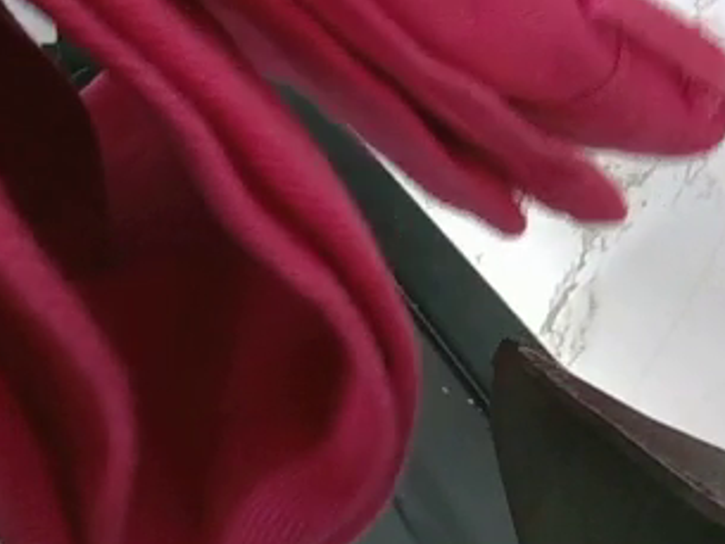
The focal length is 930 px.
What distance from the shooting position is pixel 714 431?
1.259 feet

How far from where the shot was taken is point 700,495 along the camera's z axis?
0.09 metres

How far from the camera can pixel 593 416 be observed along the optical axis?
114mm

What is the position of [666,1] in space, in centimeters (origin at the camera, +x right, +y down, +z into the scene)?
(14.7, -13.3, 47.2)

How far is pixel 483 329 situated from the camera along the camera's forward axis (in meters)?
0.46

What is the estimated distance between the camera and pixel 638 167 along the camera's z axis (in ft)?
1.46

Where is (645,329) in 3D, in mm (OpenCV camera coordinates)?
(118, 24, 414)

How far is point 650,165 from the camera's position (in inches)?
17.38

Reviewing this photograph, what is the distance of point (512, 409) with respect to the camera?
14.0 centimetres

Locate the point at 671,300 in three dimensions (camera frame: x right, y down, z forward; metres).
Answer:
(0.129, 0.012, 0.413)

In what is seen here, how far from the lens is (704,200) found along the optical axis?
422 millimetres

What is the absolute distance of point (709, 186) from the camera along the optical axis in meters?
0.42
